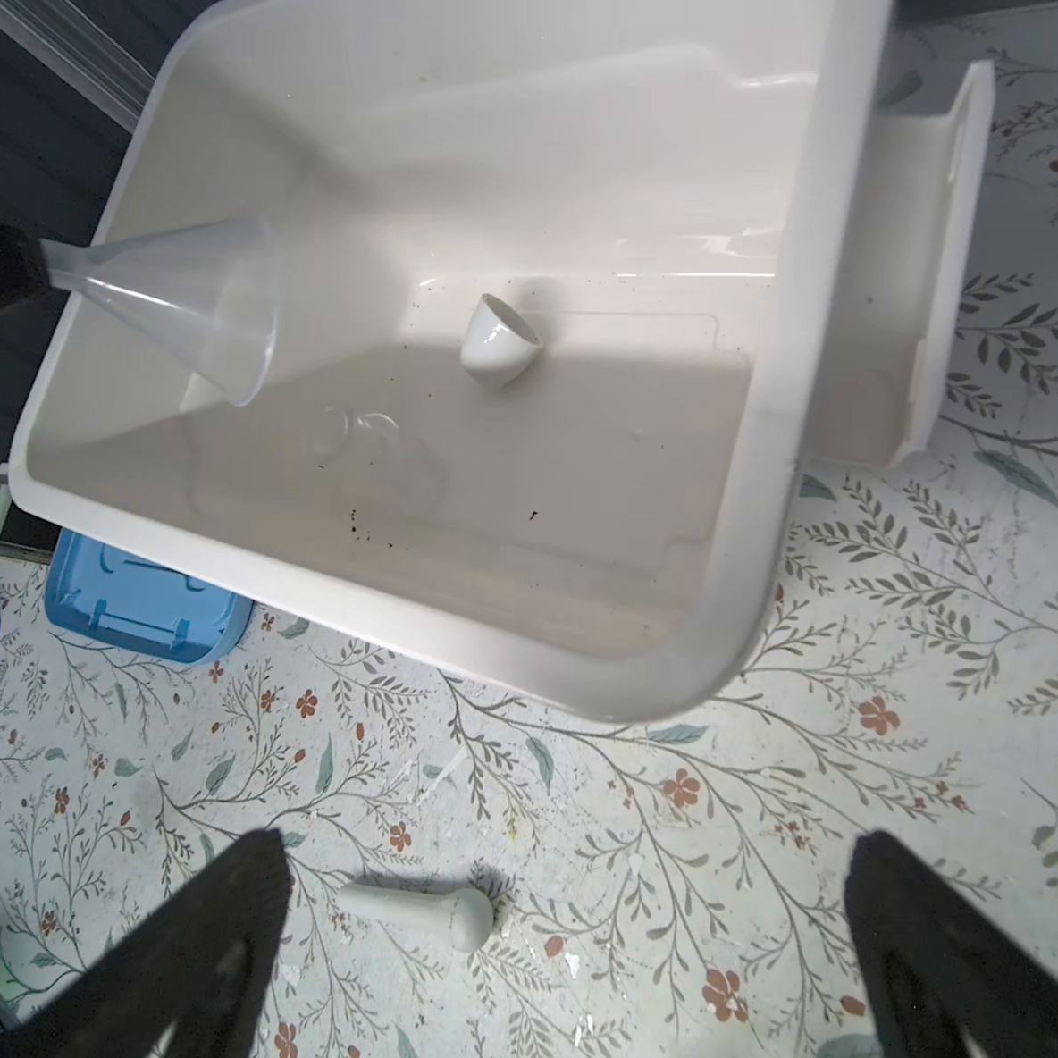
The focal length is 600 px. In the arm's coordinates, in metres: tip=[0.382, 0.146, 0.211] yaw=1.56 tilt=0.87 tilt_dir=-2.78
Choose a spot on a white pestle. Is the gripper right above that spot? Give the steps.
White pestle: pixel (453, 918)
Spot straight below the gripper: (743, 781)
Offset right in the picture ≈ -0.136 m
Offset up in the picture ≈ -0.056 m
Picture right, in the arm's axes = (cos(yaw), sin(yaw)) = (cos(1.56), sin(1.56)) = (0.011, 1.000)
Picture up, in the arm's axes = (-sin(yaw), cos(yaw)) = (-1.000, 0.011)
Move = offset right × picture right + offset up × picture up = -0.136 × (0.011, 1.000) + (-0.056) × (-1.000, 0.011) = (0.055, -0.137) m
New position = tip + move = (0.382, 0.146) + (0.055, -0.137) = (0.437, 0.009) m
Length of the move = √(0.055² + (-0.137)²) = 0.148 m
Lined up (within 0.02 m)? 0.148 ≥ 0.02, so no
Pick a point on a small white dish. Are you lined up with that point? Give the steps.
Small white dish: pixel (501, 344)
Spot straight below the gripper: (743, 781)
Offset right in the picture ≈ -0.102 m
Offset up in the picture ≈ 0.213 m
Picture right, in the arm's axes = (cos(yaw), sin(yaw)) = (cos(1.56), sin(1.56)) = (0.011, 1.000)
Picture up, in the arm's axes = (-sin(yaw), cos(yaw)) = (-1.000, 0.011)
Move = offset right × picture right + offset up × picture up = -0.102 × (0.011, 1.000) + 0.213 × (-1.000, 0.011) = (-0.214, -0.100) m
New position = tip + move = (0.382, 0.146) + (-0.214, -0.100) = (0.168, 0.046) m
Length of the move = √((-0.214)² + (-0.100)²) = 0.236 m
Lined up (within 0.02 m)? 0.236 ≥ 0.02, so no
